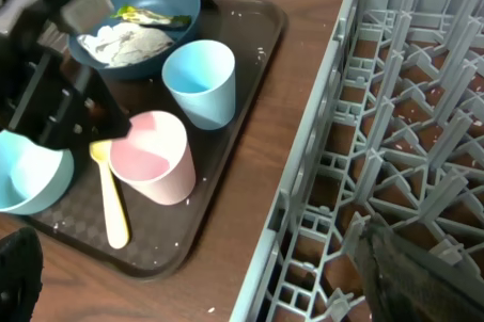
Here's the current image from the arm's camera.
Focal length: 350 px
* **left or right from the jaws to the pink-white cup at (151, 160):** left
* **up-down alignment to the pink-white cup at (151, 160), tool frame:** 11 cm down
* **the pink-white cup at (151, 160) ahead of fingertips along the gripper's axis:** 25 cm
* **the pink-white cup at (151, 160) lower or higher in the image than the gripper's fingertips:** higher
